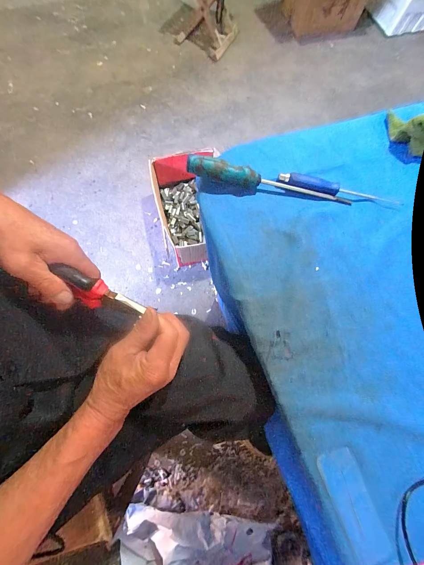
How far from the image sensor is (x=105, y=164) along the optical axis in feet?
3.757

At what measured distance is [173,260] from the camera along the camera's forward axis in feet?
3.358

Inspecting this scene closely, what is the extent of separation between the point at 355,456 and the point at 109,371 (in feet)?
0.952

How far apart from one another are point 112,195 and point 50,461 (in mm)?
1054

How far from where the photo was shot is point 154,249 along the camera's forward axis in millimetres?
1047

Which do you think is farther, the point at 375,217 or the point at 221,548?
the point at 221,548

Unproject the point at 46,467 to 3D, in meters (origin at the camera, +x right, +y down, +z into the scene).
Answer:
(-0.162, 0.181, 0.246)

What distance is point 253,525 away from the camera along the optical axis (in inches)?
27.10

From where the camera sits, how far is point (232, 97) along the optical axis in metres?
1.318

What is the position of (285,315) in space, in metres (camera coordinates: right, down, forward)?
(0.094, 0.042, 0.322)

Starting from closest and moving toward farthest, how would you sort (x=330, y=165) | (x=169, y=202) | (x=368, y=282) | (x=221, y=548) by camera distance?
(x=368, y=282) → (x=330, y=165) → (x=221, y=548) → (x=169, y=202)

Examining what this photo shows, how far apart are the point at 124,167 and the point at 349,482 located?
1280mm

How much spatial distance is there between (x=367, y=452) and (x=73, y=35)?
6.966 ft

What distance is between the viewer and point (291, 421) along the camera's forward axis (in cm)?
28.9

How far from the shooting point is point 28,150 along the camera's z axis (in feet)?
3.777

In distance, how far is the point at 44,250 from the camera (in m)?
0.265

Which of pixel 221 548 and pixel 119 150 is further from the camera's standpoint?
pixel 119 150

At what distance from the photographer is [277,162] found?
0.401 meters

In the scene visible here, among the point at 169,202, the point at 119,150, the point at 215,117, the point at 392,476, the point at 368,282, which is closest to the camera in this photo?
the point at 392,476

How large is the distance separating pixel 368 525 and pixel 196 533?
602 millimetres

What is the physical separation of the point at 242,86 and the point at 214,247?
4.576 ft

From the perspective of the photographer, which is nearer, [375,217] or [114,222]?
[375,217]

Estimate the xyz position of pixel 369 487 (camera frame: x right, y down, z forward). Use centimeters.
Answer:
(17.2, 22.4, 27.5)
